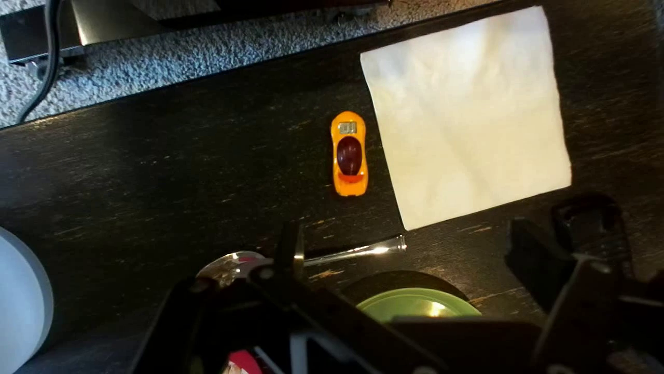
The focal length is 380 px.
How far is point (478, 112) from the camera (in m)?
0.343
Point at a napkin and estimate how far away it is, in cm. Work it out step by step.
Pixel: (472, 119)
Edge pixels: (450, 28), (496, 205)
Size in the image = √((496 − 450)² + (205 − 28)²) = 183 px
Real size ≈ 16.5 cm
Distance from the camera = focal length × real size ÷ size in the image = 380 × 16.5 ÷ 183 = 34.3 cm
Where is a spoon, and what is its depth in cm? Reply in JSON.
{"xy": [358, 252], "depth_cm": 35.8}
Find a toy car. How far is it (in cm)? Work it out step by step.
Pixel: (348, 184)
Edge pixels: (347, 111), (351, 195)
Size in the image = √((351 − 347)² + (195 − 111)²) = 84 px
Real size ≈ 7.4 cm
Distance from the camera = focal length × real size ÷ size in the image = 380 × 7.4 ÷ 84 = 33.5 cm
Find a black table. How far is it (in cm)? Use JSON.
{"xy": [181, 182], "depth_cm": 34.6}
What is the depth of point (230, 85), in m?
0.336
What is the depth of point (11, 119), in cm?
73.2
